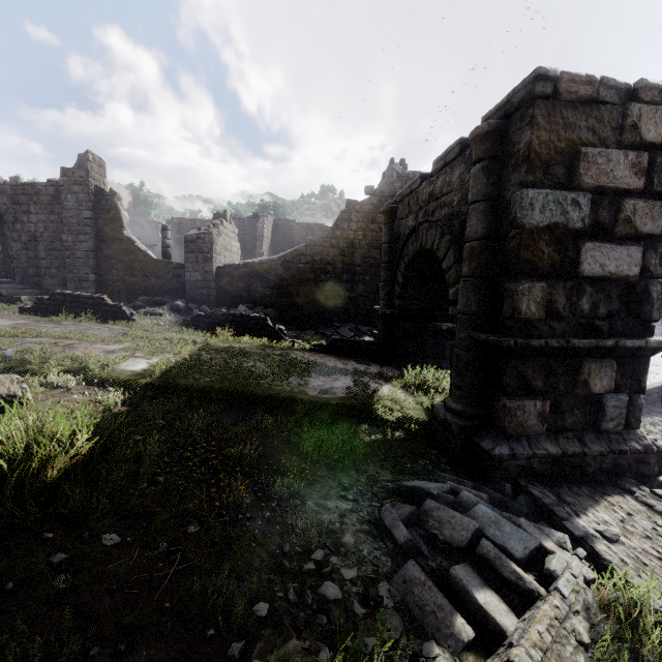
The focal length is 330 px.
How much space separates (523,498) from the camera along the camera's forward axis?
480cm

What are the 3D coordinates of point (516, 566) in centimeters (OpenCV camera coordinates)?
(186, 236, 332)

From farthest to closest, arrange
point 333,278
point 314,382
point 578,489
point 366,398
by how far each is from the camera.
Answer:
point 333,278, point 314,382, point 366,398, point 578,489

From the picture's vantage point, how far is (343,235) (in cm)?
1588

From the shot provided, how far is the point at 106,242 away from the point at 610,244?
60.9 ft

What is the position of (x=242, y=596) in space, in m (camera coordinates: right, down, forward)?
(-0.75, 2.24, 2.80)

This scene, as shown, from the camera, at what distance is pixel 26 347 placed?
6.65m

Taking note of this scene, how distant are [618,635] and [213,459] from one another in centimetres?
450

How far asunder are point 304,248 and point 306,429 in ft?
38.9

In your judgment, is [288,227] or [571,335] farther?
[288,227]

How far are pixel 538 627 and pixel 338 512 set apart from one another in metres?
2.12

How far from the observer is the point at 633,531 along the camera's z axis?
429cm

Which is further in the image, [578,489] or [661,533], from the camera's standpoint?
[578,489]

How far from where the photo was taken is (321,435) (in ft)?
17.6

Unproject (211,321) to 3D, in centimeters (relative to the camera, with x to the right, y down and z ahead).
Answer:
(-400, -33, 1107)

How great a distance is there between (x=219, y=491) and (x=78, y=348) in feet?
18.4

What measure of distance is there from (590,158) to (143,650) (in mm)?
7297

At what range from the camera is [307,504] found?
13.5 feet

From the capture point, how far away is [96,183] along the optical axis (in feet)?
51.0

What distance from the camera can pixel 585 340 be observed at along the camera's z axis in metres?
5.01

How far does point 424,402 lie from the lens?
7.45 m

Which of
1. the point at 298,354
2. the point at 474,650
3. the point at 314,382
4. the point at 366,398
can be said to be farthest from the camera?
the point at 298,354

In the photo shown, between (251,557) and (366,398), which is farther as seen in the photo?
(366,398)
